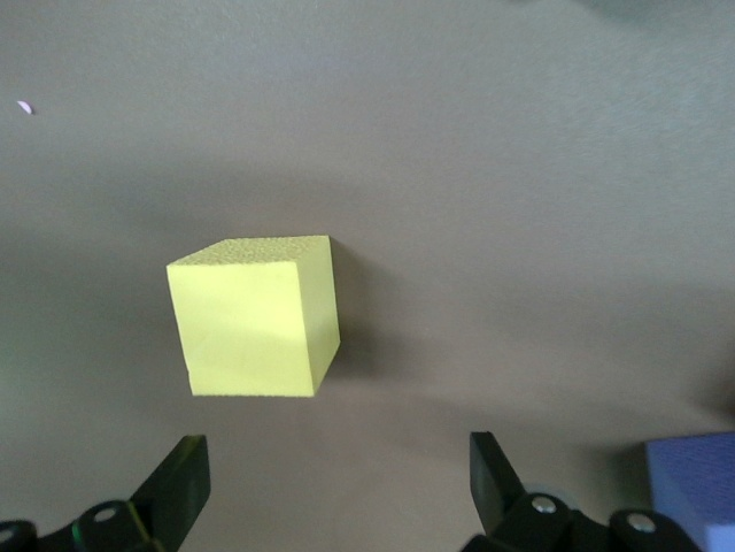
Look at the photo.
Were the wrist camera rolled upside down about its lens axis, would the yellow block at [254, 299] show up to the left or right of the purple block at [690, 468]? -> Right
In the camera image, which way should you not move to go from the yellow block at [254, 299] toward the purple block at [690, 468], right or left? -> Left
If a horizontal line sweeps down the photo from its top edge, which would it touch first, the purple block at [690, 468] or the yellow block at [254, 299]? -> The yellow block
